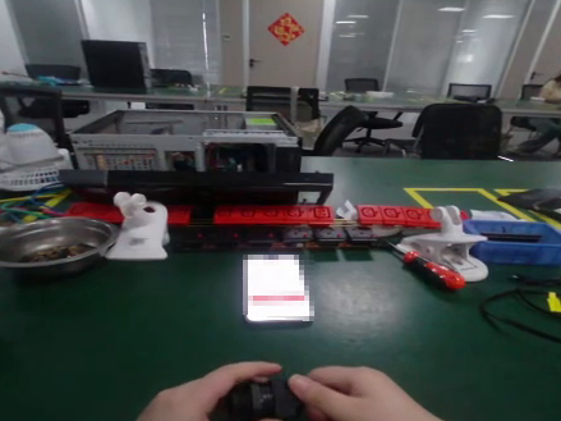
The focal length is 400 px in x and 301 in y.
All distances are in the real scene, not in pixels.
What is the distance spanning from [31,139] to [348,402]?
0.89 m

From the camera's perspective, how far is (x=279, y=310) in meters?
0.46

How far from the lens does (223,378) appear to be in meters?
0.27

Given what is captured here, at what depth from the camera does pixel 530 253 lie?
57.0 centimetres

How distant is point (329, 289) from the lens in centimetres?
51.3

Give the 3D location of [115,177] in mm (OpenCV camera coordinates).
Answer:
(-315, -82, 786)

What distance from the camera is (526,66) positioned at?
5834 millimetres

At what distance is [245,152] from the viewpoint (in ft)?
3.13

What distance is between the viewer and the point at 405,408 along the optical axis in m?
0.25

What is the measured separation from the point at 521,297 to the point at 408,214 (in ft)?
0.77

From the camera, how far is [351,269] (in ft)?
1.88

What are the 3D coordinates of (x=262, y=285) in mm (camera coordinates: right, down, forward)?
(-21, 129, 506)

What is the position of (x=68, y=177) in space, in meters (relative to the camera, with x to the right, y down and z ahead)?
(-0.311, -0.063, 0.605)

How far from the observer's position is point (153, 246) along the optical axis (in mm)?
586
